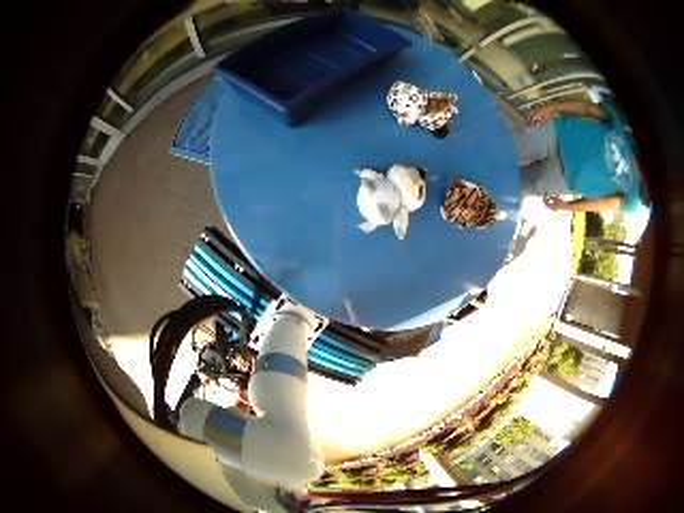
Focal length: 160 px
**Question:** I wonder if the white plush animal at 390,197 is further away from the camera than point 372,302. Answer in JSON.
**Answer:** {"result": false}

**Question:** Locate a spotted white-and-brown plush toy and estimate the distance from the camera (cm). Answer in JSON.
**Answer:** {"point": [422, 105], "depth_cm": 26.1}

**Question:** Locate the round blue table with one point. Answer in JSON.
**Answer:** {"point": [311, 204]}

**Question:** Locate the brown striped plush toy and estimate the distance from the camera (cm). Answer in JSON.
**Answer:** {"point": [469, 204], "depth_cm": 30.7}

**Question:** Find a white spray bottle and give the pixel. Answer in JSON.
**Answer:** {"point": null}

